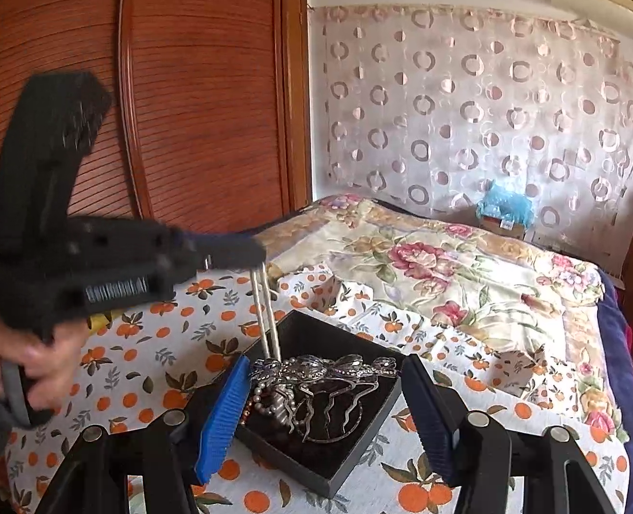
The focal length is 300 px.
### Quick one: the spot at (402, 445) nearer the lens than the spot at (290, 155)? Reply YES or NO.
YES

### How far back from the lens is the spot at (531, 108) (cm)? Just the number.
127

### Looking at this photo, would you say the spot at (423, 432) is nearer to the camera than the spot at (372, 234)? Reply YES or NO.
YES

